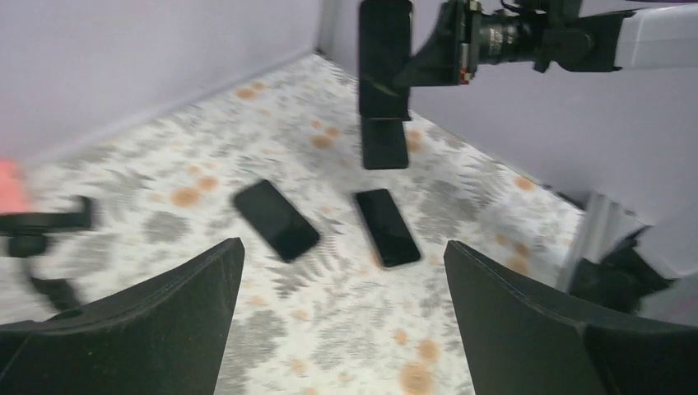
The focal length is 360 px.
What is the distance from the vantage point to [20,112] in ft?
1.584

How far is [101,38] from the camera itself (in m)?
0.511

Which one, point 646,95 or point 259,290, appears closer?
point 259,290

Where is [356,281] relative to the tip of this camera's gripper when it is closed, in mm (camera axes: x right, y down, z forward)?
(11, 94, 348)

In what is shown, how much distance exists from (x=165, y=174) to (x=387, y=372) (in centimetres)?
44.0

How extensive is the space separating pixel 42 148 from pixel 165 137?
0.169 metres

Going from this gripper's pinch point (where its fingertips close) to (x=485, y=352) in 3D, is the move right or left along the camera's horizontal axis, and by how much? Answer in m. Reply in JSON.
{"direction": "right", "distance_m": 0.043}

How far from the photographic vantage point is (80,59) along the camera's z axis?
1.655ft

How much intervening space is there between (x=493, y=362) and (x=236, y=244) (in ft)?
0.326

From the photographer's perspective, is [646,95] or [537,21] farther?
[646,95]

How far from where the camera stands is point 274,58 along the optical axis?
83.2cm

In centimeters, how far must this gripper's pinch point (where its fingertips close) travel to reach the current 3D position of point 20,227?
23.3

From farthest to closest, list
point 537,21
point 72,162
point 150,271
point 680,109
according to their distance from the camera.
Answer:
point 680,109 > point 72,162 > point 150,271 > point 537,21

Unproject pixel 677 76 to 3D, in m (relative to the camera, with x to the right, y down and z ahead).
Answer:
(0.534, -0.203, 0.573)

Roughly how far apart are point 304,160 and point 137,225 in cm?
28.0

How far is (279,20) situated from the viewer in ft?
2.554

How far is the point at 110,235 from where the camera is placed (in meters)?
0.472

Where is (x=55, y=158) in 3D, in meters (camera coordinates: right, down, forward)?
(-0.456, -0.066, 0.540)

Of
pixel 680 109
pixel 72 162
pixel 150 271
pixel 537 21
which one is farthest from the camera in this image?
pixel 680 109

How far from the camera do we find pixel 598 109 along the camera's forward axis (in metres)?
0.658

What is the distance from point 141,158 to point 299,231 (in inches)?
11.35

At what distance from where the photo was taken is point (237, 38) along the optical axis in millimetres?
711

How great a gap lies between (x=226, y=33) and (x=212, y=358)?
2.332 feet

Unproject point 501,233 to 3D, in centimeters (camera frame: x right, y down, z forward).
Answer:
(26.1, 5.5, 60.9)

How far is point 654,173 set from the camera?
25.95 inches

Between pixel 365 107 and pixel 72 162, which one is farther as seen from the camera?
pixel 72 162

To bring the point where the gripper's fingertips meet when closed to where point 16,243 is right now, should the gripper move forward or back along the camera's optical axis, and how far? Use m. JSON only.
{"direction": "forward", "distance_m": 0.085}
